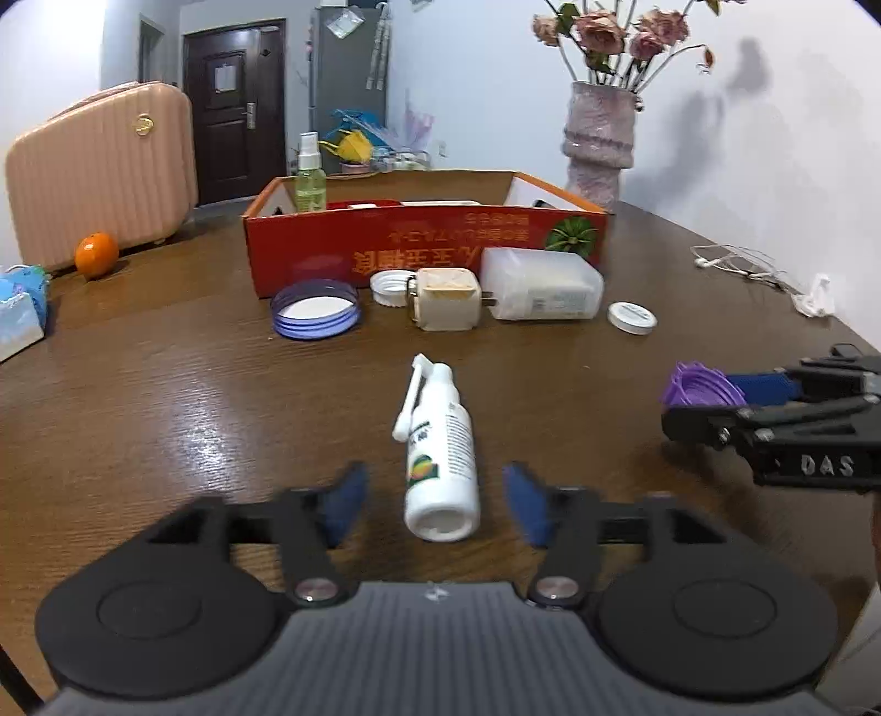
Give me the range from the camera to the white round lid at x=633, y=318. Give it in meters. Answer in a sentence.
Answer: In camera coordinates, the white round lid at x=633, y=318 has a depth of 0.303 meters.
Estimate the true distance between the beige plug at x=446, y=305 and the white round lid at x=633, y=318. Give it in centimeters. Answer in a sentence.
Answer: The distance of the beige plug at x=446, y=305 from the white round lid at x=633, y=318 is about 15.4 centimeters.
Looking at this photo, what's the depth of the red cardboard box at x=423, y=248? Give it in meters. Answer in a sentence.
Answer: In this image, the depth of the red cardboard box at x=423, y=248 is roughly 0.327 meters.
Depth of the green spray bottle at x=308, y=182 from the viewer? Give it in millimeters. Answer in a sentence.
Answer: Seen from the camera, the green spray bottle at x=308, y=182 lies at a depth of 378 millimeters.
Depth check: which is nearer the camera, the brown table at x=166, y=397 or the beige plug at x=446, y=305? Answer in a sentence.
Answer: Comparing the brown table at x=166, y=397 with the beige plug at x=446, y=305, the nearer to the camera is the brown table.
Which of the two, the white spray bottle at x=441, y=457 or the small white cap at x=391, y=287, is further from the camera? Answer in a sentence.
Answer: From the camera's viewpoint, the farther of the white spray bottle at x=441, y=457 and the small white cap at x=391, y=287 is the small white cap.
